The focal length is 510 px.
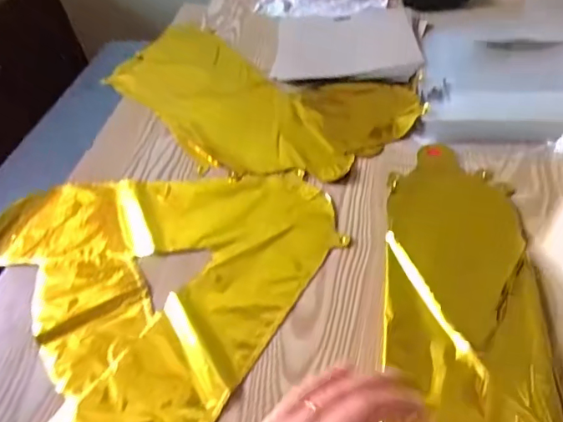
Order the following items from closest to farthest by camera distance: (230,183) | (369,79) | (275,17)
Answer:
(230,183) → (369,79) → (275,17)

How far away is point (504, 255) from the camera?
17.09 inches

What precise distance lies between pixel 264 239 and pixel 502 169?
0.865 ft

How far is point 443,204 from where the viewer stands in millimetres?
495

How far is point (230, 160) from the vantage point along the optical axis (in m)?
0.60

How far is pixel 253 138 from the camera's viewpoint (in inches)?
24.34

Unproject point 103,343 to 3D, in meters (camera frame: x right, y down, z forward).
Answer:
(-0.149, 0.112, 0.443)

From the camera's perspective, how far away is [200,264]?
489mm

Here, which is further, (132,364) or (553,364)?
(132,364)

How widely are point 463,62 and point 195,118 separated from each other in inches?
15.07

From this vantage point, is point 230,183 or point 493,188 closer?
point 493,188

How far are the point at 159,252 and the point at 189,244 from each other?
0.03 meters

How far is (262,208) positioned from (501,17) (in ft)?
1.73

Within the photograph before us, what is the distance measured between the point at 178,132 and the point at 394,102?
0.895 feet

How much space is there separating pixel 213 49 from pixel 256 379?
55.1 cm

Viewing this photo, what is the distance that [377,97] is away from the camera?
641mm

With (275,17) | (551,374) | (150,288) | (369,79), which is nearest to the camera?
(551,374)

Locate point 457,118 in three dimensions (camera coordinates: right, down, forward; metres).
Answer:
(0.209, -0.111, 0.584)

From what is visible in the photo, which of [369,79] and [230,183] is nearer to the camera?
[230,183]

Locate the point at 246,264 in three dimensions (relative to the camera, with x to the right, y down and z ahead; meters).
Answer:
(-0.032, 0.051, 0.487)

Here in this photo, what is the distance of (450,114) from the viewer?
0.59 meters

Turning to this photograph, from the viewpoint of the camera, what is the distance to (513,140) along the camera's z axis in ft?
1.86

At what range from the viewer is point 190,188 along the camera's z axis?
568mm
